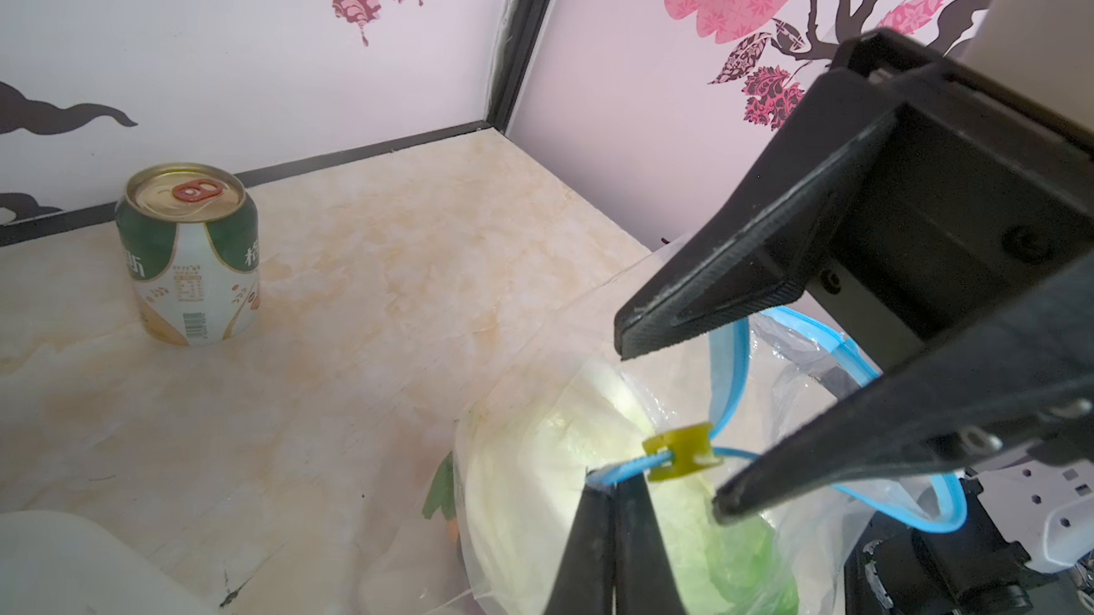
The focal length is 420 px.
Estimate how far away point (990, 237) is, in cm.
9.0
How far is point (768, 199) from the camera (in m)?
0.092
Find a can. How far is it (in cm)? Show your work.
Pixel: (185, 206)
Edge pixels: (172, 163), (219, 340)
Size in the image = sqrt((219 - 172)^2 + (340 - 163)^2) = 183 px
Physical size: about 11.8 cm
Distance from the camera = focal length * physical size / size in the image = 420 * 11.8 / 183 = 27.1 cm
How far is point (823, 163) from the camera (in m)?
0.092
